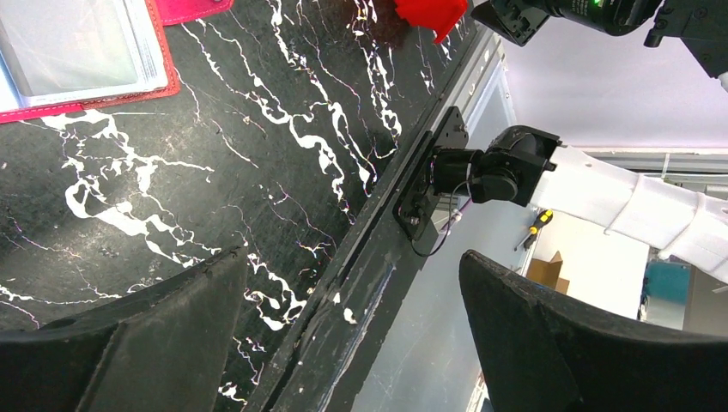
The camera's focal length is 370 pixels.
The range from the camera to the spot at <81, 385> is 61 mm.
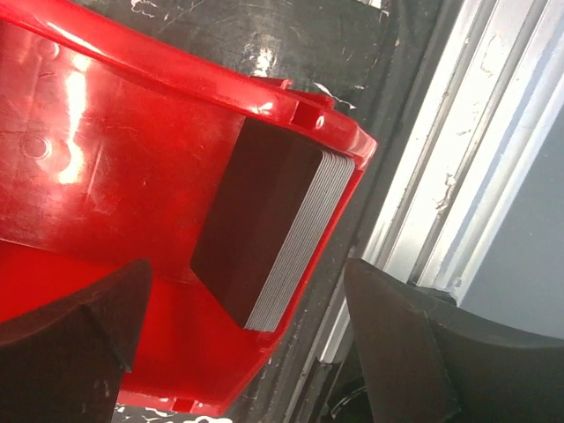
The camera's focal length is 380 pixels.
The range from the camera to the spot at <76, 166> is 170 mm.
